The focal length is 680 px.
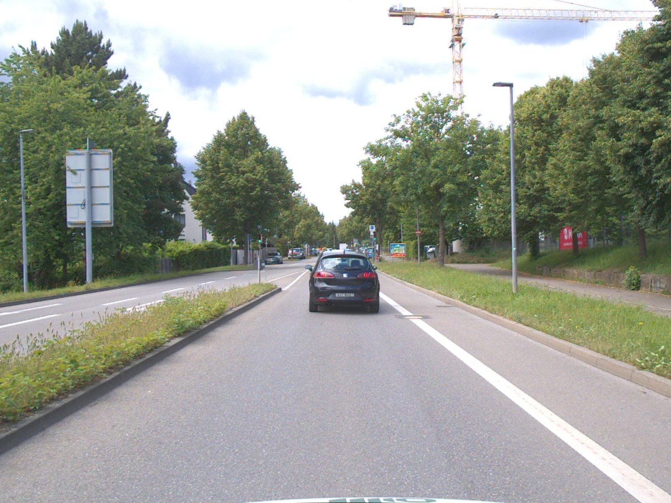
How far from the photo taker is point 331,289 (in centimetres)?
1552

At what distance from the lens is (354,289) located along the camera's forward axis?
1547cm

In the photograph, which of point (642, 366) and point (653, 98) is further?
point (653, 98)

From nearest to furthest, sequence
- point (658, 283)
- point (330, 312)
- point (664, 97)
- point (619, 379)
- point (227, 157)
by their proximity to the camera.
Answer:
1. point (619, 379)
2. point (330, 312)
3. point (664, 97)
4. point (658, 283)
5. point (227, 157)

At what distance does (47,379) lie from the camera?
6.57 meters

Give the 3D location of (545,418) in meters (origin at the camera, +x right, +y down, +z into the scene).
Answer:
(1.94, 1.48, 6.24)

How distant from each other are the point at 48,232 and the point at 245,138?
2726 centimetres

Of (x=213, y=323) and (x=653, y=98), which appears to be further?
(x=653, y=98)

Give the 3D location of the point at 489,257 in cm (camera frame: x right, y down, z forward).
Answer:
(1446, 57, 6326)

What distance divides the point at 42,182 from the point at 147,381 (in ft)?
95.1

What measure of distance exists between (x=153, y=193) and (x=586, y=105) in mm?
25989

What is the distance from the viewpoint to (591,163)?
2801 cm

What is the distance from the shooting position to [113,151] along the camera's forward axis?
32.4 meters

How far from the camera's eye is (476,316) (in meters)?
15.9

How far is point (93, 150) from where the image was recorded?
3257 cm

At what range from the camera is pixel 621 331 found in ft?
33.7

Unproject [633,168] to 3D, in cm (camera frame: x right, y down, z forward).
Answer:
(968, -257, 2180)

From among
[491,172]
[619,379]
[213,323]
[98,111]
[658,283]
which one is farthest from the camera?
[98,111]

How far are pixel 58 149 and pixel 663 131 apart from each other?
1068 inches

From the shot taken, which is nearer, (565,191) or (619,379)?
(619,379)

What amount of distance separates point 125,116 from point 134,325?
33.4 metres

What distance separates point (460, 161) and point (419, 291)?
2010 cm

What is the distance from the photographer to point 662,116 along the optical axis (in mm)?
20152
